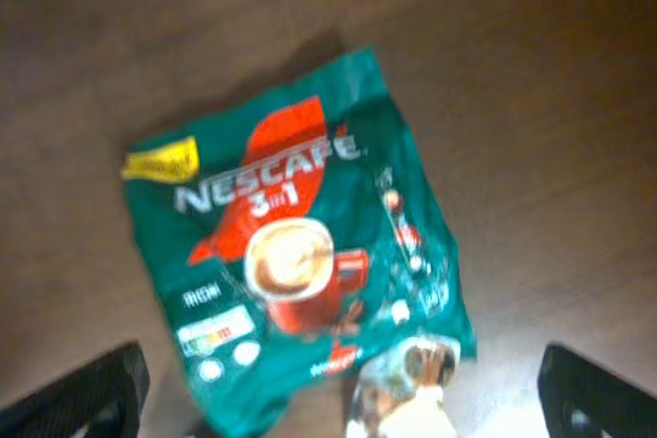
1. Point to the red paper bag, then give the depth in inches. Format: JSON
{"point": null, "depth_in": null}
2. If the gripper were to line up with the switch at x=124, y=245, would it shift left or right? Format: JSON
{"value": null}
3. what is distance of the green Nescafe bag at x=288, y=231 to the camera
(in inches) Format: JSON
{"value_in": 9.7}
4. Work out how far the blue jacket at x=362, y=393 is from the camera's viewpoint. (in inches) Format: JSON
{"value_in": null}
